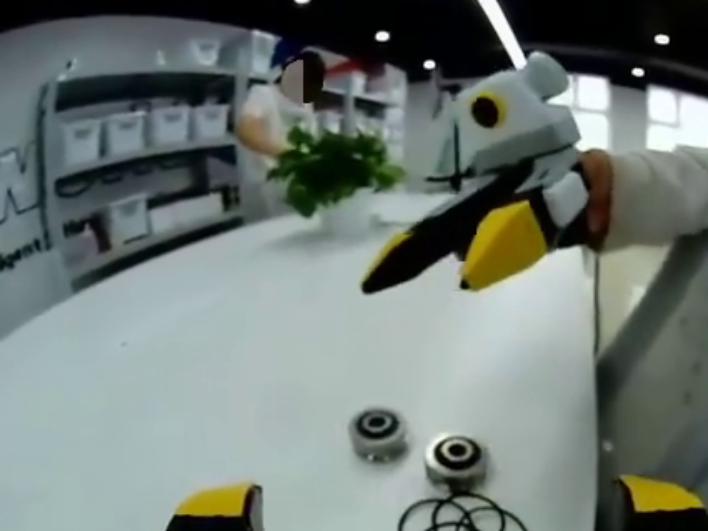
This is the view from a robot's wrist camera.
Of the point at (342, 107) and the point at (495, 405), the camera is closer to the point at (495, 405).
From where the picture was taken, the point at (480, 401) is about 10.6 inches away.
Judging by eye, the wheels at (378, 431) are 8.9 inches from the camera.
The camera sees the point at (585, 398) at a depth of 9.6 inches.
distance from the point at (214, 143) to the point at (643, 358) is roughly 99.3 inches
